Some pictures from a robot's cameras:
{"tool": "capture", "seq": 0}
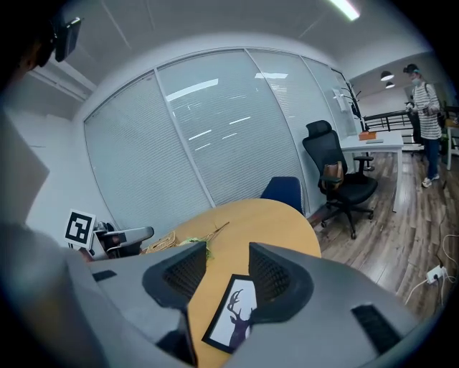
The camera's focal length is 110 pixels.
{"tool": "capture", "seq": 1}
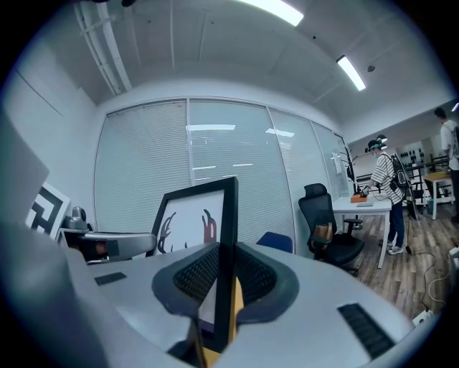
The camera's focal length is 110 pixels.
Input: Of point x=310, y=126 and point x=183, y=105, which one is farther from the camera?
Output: Point x=310, y=126.
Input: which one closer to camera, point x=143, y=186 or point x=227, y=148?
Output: Point x=143, y=186.
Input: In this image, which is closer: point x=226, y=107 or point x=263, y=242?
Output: Point x=263, y=242.
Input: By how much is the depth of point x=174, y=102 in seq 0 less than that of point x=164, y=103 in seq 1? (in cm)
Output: 17.1cm.
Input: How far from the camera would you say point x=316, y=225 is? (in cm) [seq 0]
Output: 107.2cm.
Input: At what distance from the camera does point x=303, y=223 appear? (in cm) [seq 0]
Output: 36.4cm.
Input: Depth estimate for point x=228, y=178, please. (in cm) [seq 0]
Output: 97.3cm.
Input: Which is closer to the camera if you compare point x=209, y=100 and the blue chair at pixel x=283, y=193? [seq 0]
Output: The blue chair at pixel x=283, y=193.
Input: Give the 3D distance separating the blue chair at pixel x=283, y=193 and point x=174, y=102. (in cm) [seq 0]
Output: 119.4cm.
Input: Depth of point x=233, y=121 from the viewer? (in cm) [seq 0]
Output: 90.2cm.
